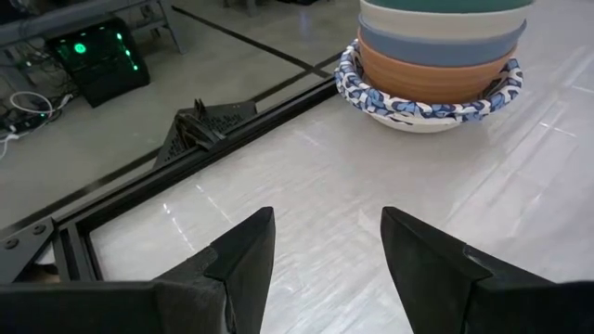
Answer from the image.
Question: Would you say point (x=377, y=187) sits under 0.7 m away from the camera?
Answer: Yes

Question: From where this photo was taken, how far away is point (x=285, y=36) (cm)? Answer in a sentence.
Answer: The z-distance from the camera to point (x=285, y=36) is 227.6 cm.

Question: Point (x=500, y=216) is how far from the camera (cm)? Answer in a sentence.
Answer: In camera coordinates, point (x=500, y=216) has a depth of 26.3 cm.

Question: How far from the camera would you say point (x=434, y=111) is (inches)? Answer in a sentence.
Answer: Point (x=434, y=111) is at a depth of 10.3 in.

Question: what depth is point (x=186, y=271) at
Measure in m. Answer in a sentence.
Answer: Point (x=186, y=271) lies at roughly 0.062 m from the camera.

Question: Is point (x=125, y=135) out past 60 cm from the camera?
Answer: Yes

